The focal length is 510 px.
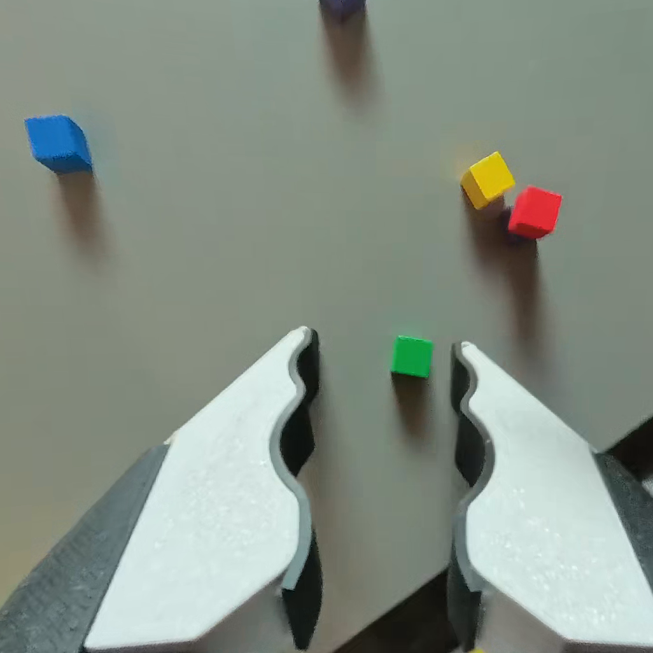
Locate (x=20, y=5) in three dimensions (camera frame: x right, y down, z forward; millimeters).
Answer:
(-79, -82, 163)

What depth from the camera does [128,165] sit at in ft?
0.525

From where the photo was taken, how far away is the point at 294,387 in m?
0.111

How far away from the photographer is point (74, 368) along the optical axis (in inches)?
6.12

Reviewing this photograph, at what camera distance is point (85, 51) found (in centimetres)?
16.3

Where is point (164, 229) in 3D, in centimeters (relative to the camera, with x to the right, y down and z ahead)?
(-4.4, -2.5, 15.9)

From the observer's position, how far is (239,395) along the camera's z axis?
110mm

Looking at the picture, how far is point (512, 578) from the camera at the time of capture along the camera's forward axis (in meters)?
0.064

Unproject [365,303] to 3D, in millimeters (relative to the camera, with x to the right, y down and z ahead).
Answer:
(13, -5, 156)

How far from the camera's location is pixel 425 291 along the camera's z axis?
0.514ft

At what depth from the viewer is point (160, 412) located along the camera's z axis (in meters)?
0.154

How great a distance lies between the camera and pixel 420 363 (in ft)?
0.472

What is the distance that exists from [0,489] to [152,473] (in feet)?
0.293
